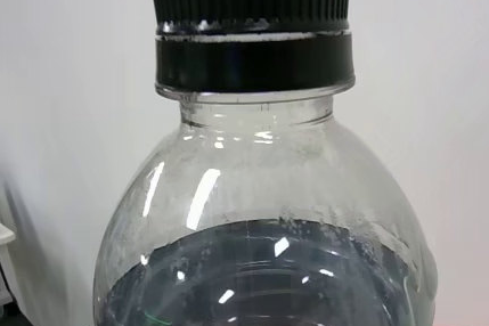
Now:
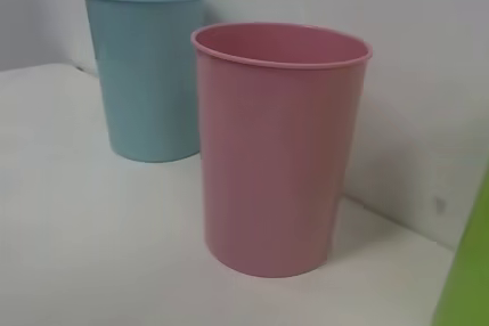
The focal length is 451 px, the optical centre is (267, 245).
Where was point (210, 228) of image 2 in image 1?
out of view
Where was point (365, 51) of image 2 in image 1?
out of view
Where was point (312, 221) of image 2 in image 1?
out of view
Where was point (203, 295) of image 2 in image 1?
out of view
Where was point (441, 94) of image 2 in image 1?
out of view
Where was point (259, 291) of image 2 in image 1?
out of view
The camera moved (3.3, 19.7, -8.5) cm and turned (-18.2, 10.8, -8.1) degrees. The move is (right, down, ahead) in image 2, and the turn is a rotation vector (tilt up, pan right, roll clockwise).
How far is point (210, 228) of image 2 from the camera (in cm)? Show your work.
Match in image 1: out of view, so can't triangulate
Depth by eye ≈ 48.5 cm
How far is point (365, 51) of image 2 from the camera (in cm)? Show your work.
Match in image 1: out of view, so can't triangulate
Depth by eye ≈ 41.3 cm
